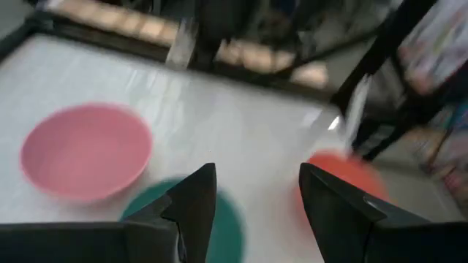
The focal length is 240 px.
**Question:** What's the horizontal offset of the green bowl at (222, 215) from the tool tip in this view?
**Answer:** 0.029m to the left

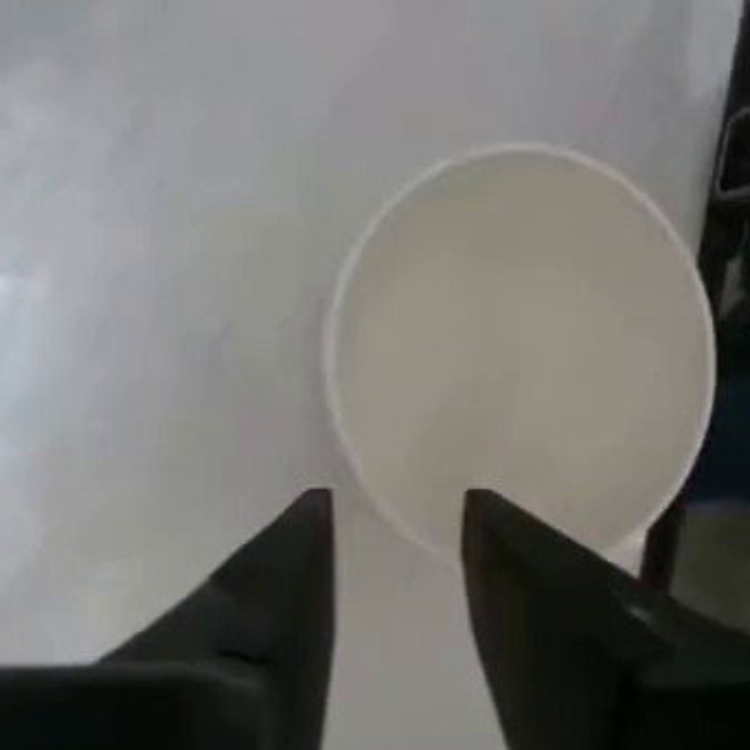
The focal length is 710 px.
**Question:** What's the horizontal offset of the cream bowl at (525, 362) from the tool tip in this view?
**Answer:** 0.079m to the right

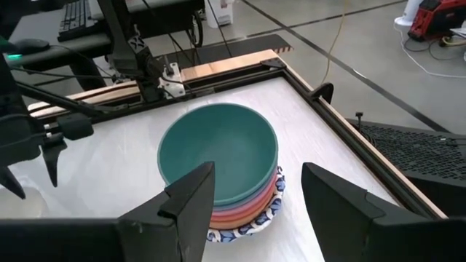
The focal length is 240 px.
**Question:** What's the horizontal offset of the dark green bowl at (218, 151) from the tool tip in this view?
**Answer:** 0.037m to the left

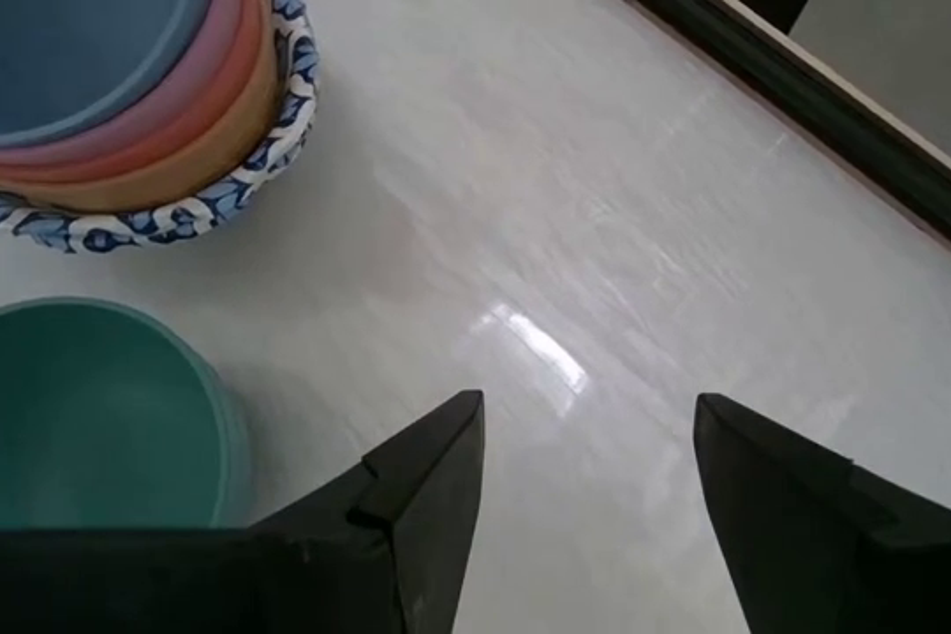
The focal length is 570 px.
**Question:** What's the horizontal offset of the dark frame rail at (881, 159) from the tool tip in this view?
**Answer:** 0.190m to the right

